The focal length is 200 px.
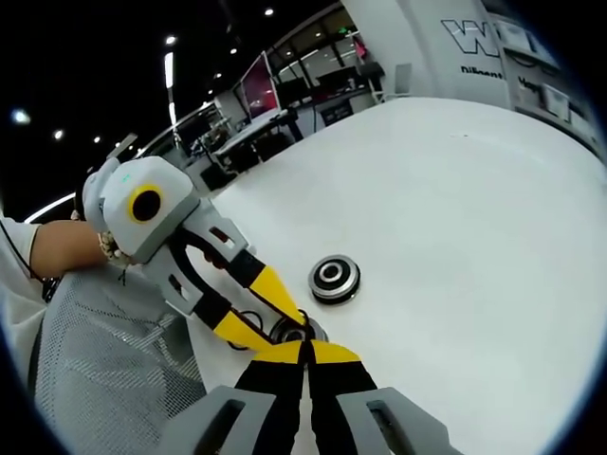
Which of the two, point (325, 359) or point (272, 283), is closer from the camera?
point (325, 359)

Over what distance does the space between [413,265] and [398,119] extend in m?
0.530

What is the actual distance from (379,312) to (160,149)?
5.492 meters

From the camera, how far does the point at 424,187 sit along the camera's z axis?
8.74 inches

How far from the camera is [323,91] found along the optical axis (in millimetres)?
2058

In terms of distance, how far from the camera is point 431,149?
0.941 feet

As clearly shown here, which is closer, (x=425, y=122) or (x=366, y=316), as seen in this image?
(x=366, y=316)

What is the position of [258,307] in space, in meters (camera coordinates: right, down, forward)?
(-0.048, 0.067, 0.191)

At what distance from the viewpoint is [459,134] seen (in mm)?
298

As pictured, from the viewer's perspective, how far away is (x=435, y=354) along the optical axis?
0.099m

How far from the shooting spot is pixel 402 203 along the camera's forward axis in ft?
0.713

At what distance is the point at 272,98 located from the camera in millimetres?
530

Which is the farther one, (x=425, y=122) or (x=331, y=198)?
(x=425, y=122)

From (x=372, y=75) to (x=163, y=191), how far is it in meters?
2.626

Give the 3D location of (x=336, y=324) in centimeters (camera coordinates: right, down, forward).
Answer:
(2.4, 6.6, 14.9)

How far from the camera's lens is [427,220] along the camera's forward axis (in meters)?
0.184

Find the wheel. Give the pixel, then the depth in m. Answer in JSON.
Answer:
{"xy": [296, 332], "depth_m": 0.135}

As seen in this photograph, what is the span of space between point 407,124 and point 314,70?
3.656 metres
